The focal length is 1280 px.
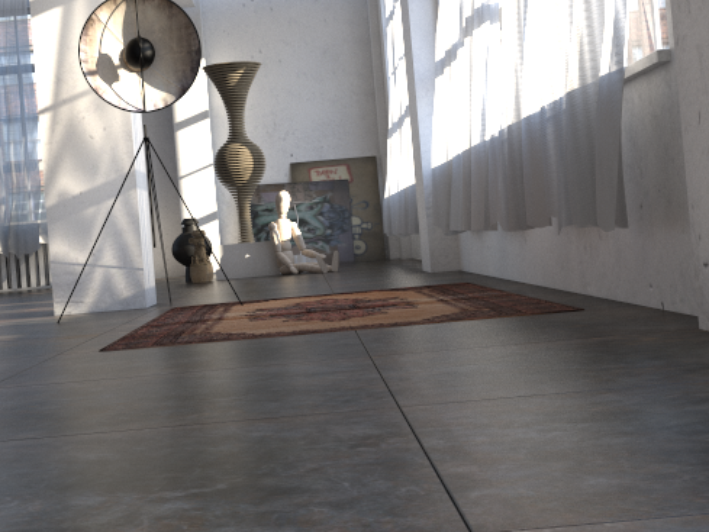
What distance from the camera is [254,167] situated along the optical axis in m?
13.8

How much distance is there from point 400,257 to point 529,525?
1492 cm

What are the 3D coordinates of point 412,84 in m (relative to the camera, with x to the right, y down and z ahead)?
(0.47, -1.49, 10.49)

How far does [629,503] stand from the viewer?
61.3 inches

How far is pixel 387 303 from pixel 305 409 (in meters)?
3.59

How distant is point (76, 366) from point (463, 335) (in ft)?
4.13

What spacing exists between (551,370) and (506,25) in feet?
12.4

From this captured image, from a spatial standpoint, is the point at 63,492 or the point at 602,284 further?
the point at 602,284

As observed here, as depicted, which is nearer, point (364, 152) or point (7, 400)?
point (7, 400)

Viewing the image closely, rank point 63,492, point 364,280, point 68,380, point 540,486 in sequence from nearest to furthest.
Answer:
point 540,486, point 63,492, point 68,380, point 364,280

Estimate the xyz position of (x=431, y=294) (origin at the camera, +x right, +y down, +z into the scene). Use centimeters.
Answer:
(40, 15, 668)

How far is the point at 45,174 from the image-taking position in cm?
810

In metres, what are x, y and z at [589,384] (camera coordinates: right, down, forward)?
(0.48, 0.24, 2.67)

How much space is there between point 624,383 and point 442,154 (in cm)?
691

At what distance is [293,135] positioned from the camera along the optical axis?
55.9 ft

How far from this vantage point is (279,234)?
13.5 metres

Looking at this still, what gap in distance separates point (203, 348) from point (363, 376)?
4.57 ft

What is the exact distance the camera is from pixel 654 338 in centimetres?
352

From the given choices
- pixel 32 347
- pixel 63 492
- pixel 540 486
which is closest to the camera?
pixel 540 486

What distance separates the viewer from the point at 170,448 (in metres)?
2.27

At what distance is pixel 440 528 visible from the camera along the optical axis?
151 cm

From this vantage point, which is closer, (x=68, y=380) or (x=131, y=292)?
(x=68, y=380)

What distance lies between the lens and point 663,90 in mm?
4267
